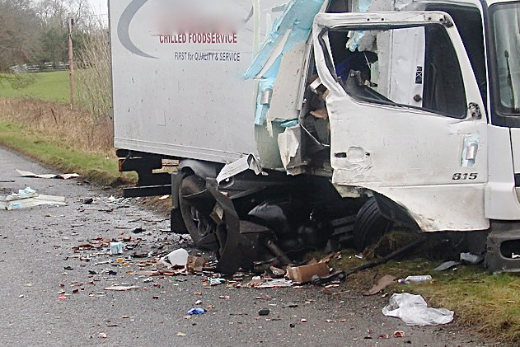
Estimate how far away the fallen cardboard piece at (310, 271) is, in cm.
846.1
